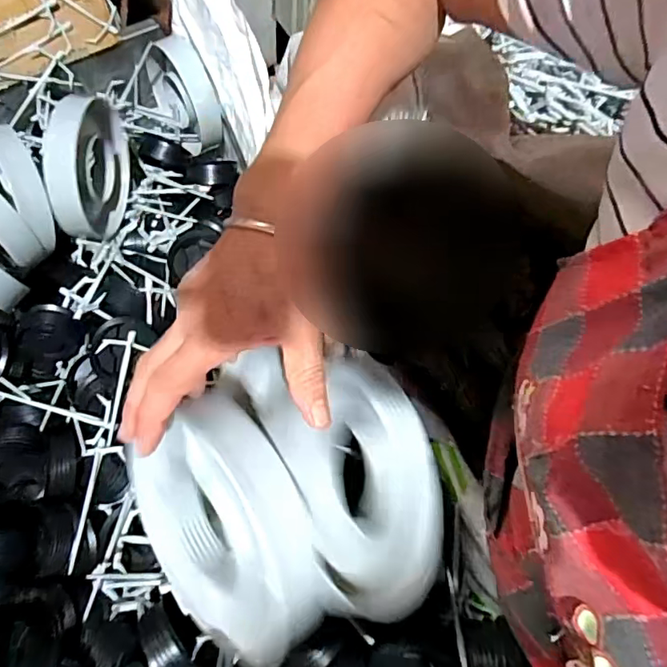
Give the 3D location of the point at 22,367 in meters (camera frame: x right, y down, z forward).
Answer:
(-0.386, 0.042, 0.607)

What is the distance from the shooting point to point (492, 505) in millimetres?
389

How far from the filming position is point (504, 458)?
398mm

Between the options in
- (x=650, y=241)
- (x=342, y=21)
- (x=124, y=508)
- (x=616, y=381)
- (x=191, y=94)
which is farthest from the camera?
(x=191, y=94)

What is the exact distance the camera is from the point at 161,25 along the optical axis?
26.89 inches

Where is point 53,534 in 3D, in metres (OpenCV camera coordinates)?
(-0.274, 0.194, 0.491)

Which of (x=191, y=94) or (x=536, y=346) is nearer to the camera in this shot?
(x=536, y=346)

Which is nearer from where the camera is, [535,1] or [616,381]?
[616,381]

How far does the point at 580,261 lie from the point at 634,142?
7.1 cm

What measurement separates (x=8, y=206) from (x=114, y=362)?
202 mm

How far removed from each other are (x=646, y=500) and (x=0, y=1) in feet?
2.810

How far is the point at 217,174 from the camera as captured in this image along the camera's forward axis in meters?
0.694

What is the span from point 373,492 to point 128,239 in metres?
0.453

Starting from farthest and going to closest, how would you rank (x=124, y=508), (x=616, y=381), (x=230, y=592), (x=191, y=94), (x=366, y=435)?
(x=191, y=94) → (x=124, y=508) → (x=366, y=435) → (x=230, y=592) → (x=616, y=381)

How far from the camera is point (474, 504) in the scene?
51.7 centimetres

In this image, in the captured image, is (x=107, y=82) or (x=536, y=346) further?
(x=107, y=82)

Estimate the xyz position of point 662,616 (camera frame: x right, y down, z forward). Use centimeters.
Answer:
(12.2, 10.6, 23.0)

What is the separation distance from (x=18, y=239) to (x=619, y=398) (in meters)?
0.554

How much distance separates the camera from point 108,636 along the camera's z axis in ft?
1.650

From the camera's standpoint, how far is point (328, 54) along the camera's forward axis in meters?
0.290

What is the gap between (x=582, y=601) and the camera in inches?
10.26

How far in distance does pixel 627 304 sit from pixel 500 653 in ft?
1.349

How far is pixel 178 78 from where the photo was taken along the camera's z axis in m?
0.664
